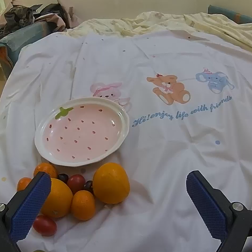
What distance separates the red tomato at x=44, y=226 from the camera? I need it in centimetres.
The depth is 17.8 cm.
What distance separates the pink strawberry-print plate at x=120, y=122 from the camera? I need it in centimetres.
The depth is 34.3 cm.
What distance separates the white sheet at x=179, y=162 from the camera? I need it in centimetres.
The depth is 26.9 cm.
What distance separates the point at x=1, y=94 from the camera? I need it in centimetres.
The depth is 76.7 cm.
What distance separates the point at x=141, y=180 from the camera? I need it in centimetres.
The depth is 24.7 cm.
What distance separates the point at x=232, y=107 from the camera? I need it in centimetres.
The depth is 33.7 cm.
